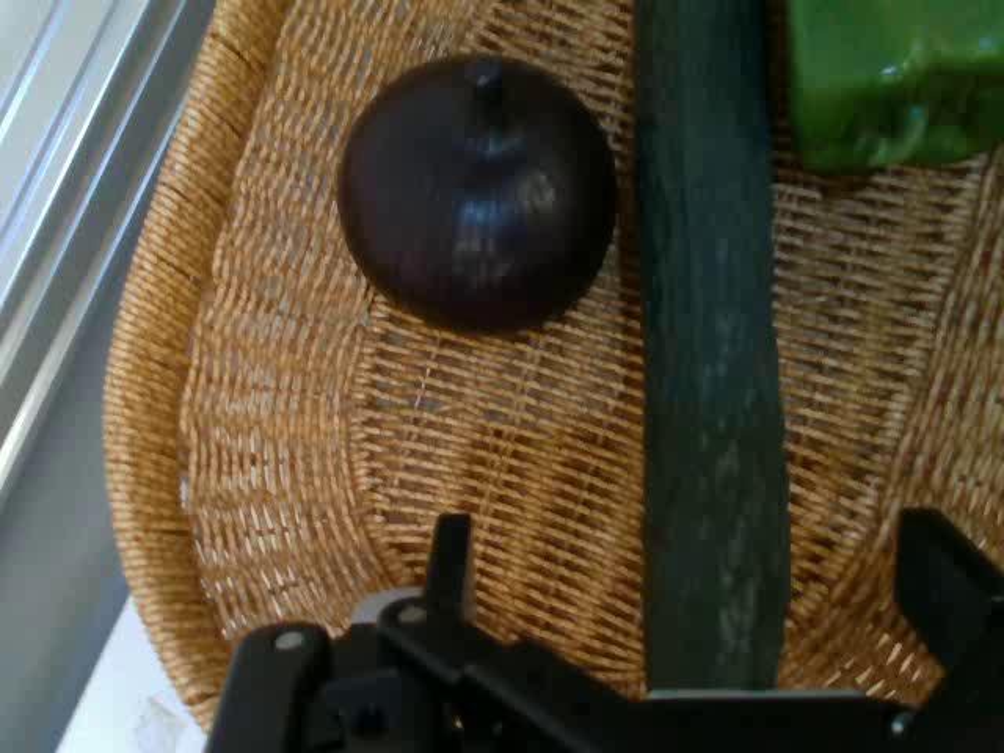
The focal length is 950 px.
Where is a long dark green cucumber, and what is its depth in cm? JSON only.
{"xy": [711, 392], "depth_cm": 24.1}
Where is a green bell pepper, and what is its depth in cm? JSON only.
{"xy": [894, 79], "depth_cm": 23.2}
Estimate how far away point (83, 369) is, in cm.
49.3
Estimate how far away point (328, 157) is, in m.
0.316
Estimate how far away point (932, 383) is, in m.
0.273
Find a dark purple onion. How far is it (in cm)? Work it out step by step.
Location: (476, 192)
Opposite edges: (338, 193), (615, 193)
Size in pixels = 615 - 338 = 277 px
True size ≈ 7.9 cm
Distance = focal length * true size / size in pixels = 950 * 7.9 / 277 = 27.1 cm
